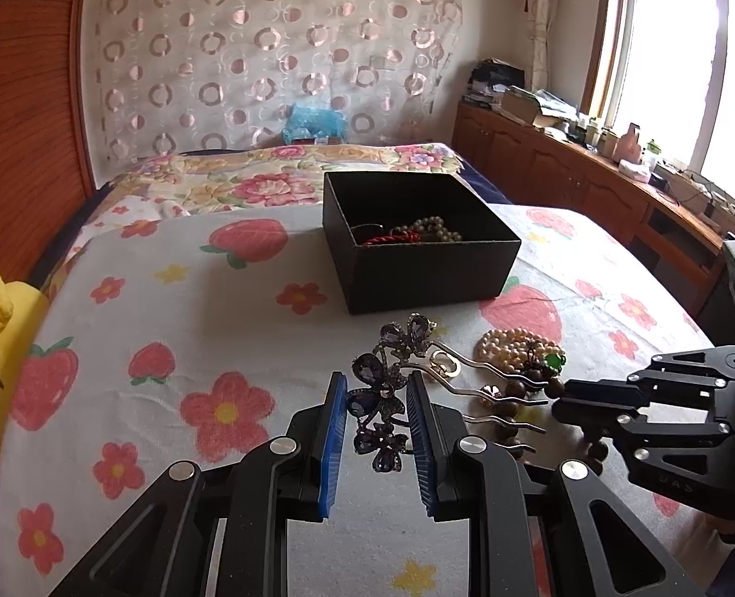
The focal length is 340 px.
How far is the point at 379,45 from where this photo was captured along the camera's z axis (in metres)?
1.620

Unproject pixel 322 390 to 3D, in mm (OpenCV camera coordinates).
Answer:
(-26, 53, 187)

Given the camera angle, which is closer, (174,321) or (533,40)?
(174,321)

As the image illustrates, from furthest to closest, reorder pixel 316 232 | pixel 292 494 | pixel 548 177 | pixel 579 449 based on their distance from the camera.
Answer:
pixel 548 177 > pixel 316 232 > pixel 579 449 > pixel 292 494

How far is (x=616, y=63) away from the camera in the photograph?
1198mm

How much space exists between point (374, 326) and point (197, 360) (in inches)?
4.75

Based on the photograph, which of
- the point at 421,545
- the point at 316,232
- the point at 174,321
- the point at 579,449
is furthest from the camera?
the point at 316,232

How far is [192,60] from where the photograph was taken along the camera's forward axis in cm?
136.8

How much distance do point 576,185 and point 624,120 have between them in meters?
0.795

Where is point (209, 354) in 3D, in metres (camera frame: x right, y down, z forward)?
(-0.101, 0.036, 0.196)

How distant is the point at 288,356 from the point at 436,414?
13.0 centimetres

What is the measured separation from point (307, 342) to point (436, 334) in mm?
88

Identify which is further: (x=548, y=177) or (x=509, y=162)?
(x=509, y=162)

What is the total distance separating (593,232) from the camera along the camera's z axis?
407 millimetres

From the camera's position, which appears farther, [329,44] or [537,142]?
[329,44]

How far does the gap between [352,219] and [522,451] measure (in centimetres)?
24.1

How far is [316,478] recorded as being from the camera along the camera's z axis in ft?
0.236

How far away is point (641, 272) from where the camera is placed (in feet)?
1.116

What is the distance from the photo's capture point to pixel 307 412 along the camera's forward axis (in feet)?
0.323

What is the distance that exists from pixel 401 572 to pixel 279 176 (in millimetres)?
1205

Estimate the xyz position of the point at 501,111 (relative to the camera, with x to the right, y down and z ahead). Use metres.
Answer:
(0.795, -1.123, 1.677)

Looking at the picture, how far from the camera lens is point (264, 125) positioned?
70.97 inches

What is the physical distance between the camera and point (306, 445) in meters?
0.082
